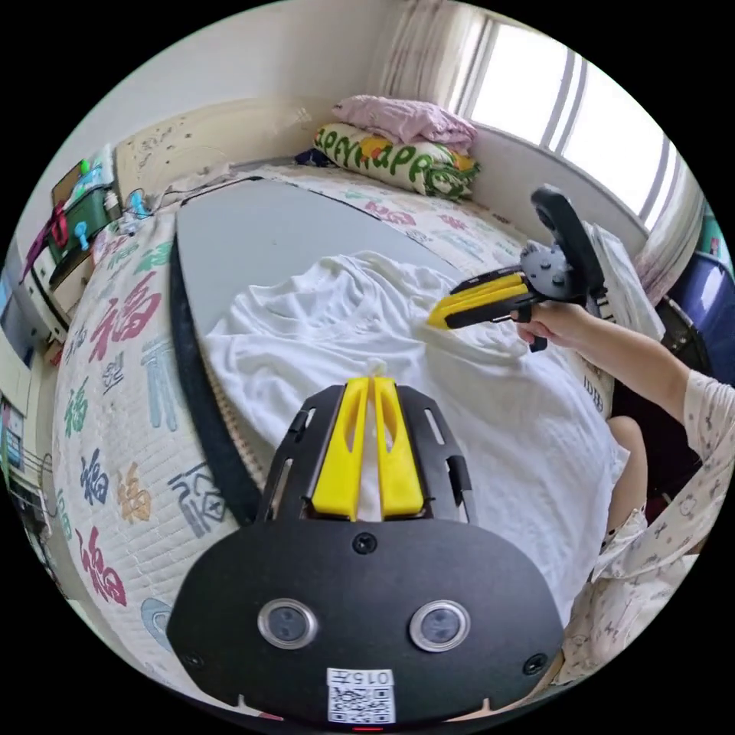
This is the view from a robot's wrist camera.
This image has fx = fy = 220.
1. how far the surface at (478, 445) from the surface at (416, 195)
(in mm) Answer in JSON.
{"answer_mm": 1314}
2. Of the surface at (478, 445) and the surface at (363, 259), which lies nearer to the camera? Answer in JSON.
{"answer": "surface at (478, 445)"}
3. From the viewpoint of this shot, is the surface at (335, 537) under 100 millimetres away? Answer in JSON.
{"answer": true}
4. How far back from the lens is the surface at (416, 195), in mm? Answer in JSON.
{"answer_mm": 952}
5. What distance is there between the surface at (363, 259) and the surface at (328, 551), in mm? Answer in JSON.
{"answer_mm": 434}
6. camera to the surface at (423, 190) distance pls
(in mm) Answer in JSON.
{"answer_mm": 950}
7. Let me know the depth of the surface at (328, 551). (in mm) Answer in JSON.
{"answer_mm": 43}
